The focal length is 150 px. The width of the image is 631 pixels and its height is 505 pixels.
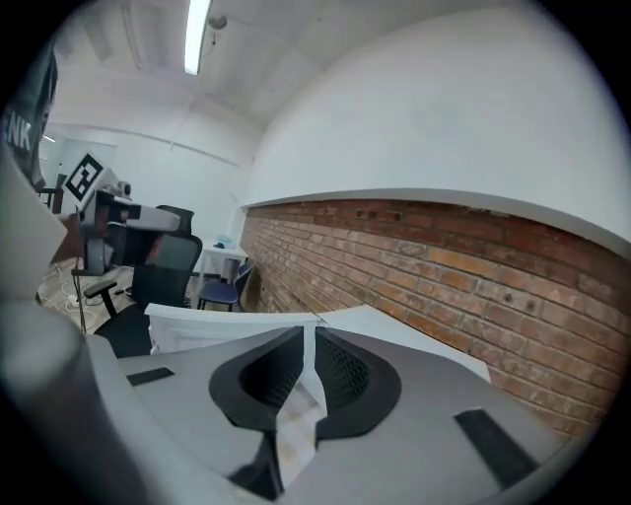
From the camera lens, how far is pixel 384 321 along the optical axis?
17.02 inches

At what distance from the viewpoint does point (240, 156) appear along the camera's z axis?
2.233 metres

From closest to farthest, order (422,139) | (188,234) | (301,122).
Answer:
(422,139) < (188,234) < (301,122)

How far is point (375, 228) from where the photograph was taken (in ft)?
2.055

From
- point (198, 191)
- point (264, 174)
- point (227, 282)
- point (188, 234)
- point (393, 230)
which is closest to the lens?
point (393, 230)

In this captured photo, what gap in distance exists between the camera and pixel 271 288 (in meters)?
1.252

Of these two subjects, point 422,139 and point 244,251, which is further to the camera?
point 244,251

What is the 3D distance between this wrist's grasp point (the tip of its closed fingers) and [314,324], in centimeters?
25.9

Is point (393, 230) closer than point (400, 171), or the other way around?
point (400, 171)

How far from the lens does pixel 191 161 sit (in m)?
1.782

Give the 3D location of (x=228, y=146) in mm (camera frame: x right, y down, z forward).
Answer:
(-1481, -1878, 2057)

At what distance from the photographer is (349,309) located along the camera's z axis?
1.513 ft

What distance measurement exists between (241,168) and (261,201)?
4.957 feet

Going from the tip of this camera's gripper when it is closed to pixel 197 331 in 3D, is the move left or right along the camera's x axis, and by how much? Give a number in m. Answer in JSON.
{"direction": "left", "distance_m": 0.196}

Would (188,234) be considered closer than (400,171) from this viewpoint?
No

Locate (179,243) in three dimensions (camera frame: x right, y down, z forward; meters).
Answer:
(-0.869, -0.069, 0.778)

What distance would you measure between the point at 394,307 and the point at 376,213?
407mm

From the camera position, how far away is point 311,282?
88.6cm

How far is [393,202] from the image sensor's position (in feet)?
1.870

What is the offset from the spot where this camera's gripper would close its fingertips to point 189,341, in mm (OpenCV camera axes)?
(-217, 107, 93)

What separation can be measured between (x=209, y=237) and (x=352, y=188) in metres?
2.559

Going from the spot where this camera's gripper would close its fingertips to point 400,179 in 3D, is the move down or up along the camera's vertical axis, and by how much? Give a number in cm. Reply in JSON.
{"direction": "up", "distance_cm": 30.1}

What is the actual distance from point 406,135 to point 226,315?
0.764 meters

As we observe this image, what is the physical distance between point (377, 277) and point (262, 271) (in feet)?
3.867

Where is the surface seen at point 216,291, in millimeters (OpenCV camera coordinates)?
(-1018, 399, 1384)

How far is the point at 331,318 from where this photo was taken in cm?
37.2

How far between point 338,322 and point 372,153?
632mm
